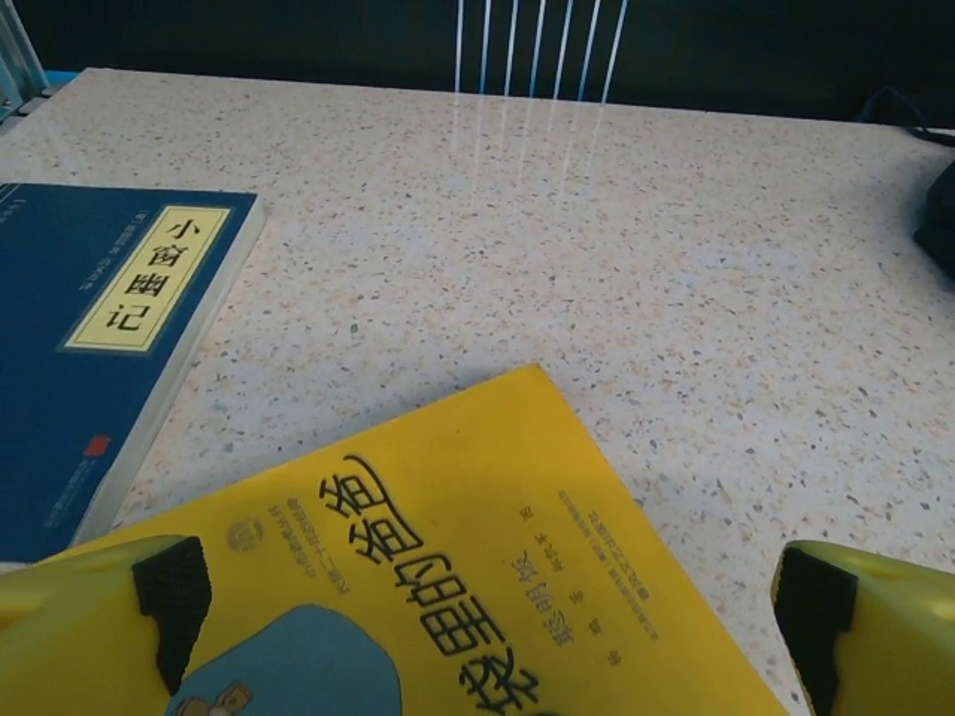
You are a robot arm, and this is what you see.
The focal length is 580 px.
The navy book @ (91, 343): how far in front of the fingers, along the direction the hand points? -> roughly 4.8 in
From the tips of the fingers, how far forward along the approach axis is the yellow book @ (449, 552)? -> roughly 1.9 in
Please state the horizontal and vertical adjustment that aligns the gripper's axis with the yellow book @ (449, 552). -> left: 0.4 in / down: 1.8 in
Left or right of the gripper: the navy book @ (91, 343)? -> left
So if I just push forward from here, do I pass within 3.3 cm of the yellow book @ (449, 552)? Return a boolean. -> false
